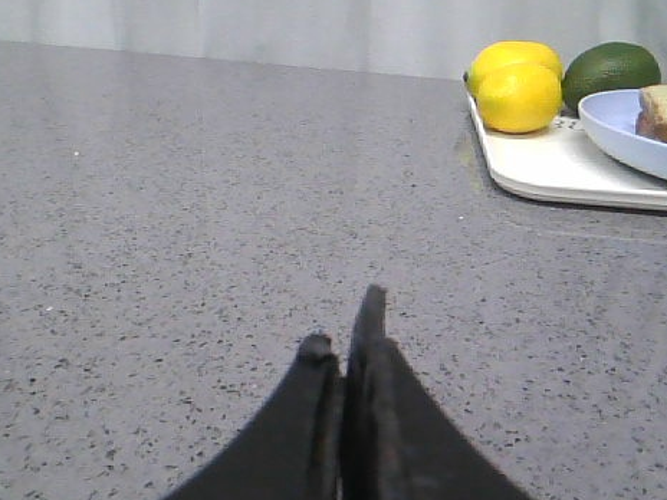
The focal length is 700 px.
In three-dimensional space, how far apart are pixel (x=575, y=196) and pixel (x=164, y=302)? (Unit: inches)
10.1 in
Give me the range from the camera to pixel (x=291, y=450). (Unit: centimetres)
8.0 cm
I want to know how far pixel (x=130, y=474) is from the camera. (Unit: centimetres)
21.4 cm
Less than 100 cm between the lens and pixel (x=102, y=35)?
yes
